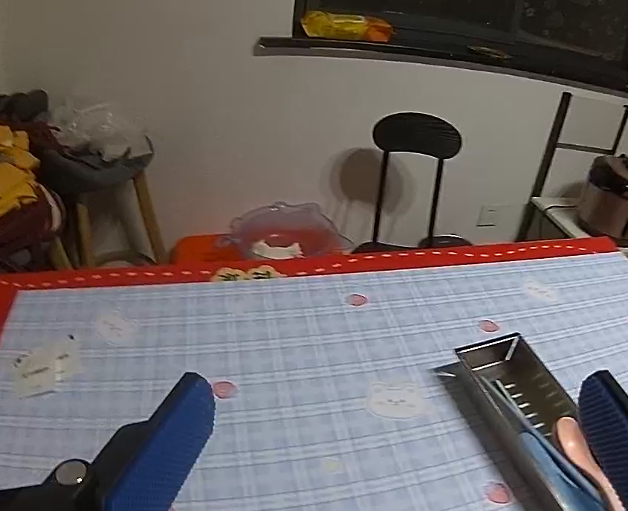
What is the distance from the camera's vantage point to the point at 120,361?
509mm

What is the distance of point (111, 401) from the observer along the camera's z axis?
1.514 feet

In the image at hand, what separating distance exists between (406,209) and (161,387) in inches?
48.41

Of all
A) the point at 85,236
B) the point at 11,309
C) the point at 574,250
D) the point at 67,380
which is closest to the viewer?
the point at 67,380

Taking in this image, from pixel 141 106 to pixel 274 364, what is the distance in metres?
0.971

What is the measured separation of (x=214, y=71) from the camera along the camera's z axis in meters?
1.186

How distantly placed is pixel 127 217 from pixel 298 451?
1.122 m

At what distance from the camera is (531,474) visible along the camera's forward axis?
1.269 ft

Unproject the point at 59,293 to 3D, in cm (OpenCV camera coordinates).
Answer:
(-37.5, 5.4, 59.3)

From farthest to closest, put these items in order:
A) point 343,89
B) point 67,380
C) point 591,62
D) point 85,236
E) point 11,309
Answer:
point 591,62, point 343,89, point 85,236, point 11,309, point 67,380

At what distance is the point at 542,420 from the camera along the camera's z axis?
0.458m

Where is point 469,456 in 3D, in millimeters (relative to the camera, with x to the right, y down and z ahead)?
(155, 212, 427)

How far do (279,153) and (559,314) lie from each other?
973 mm

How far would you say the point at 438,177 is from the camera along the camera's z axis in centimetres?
126.9

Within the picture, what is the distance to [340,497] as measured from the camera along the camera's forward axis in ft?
1.282

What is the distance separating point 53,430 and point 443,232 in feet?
4.952

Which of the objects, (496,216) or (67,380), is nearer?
(67,380)

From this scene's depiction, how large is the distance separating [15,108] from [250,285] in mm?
808

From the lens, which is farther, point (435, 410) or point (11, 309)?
point (11, 309)

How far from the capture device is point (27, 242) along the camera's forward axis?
744mm

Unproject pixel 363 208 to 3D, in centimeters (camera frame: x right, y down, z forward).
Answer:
(16.7, -15.8, 154.1)

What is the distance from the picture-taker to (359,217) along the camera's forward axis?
156.1cm

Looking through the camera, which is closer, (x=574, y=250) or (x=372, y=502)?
(x=372, y=502)
